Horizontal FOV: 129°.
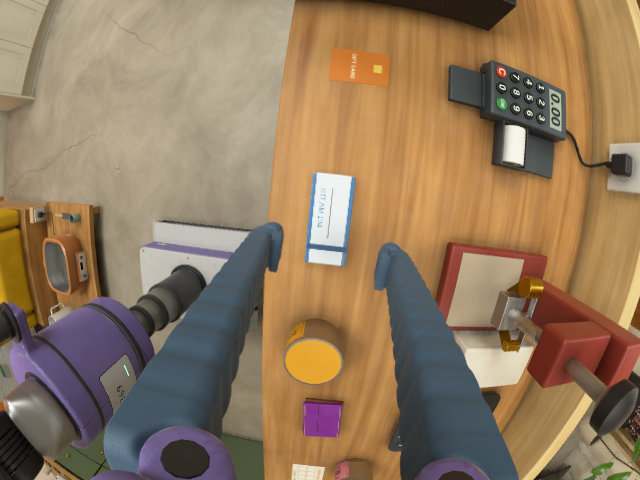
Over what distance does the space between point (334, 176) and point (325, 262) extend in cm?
12.4

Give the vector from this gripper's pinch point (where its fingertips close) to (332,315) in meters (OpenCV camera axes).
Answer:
(0.009, 0.102, 0.132)

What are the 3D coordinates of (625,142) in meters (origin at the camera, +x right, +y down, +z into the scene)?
(0.518, -0.165, 0.257)

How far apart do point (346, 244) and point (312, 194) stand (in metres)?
0.09

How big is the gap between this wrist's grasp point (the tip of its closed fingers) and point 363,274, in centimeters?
13.3

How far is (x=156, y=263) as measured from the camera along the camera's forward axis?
116.1cm

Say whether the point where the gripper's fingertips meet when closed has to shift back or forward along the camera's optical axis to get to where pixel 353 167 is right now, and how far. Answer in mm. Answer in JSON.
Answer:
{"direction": "forward", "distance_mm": 84}

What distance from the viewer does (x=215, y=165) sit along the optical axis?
4.241 ft

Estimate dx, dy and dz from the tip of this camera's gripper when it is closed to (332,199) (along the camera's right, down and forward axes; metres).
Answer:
(0.007, -0.073, 0.090)

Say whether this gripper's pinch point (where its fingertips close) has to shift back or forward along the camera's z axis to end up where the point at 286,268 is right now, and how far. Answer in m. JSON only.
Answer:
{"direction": "forward", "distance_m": 0.120}

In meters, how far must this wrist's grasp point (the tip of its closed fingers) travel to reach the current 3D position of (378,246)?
0.13

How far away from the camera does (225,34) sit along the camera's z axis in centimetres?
114.4

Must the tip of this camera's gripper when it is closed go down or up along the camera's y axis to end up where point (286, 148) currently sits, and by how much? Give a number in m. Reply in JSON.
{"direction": "up", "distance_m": 0.146}

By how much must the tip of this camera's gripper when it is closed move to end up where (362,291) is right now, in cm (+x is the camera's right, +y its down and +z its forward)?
(5.4, 6.2, 12.1)

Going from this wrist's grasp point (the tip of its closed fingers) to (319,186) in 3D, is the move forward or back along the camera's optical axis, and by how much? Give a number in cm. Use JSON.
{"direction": "forward", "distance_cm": 8.7}

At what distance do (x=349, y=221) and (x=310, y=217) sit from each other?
0.181ft

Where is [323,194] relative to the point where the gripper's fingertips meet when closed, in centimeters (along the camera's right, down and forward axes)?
(-0.5, -7.9, 8.9)

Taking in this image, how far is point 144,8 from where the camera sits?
1098mm

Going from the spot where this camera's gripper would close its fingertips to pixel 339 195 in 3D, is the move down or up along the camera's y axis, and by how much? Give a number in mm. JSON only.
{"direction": "up", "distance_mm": 78}

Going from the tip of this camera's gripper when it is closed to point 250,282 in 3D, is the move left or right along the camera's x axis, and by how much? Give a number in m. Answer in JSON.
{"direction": "left", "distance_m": 0.047}
